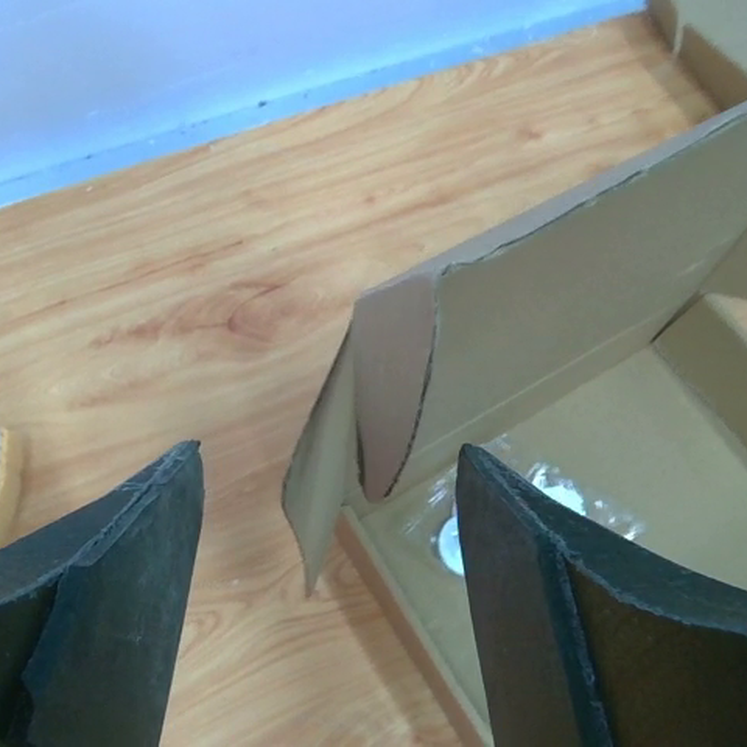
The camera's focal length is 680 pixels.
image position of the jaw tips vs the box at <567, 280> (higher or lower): lower
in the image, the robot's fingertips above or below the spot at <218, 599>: above
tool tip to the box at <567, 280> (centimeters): 14.3
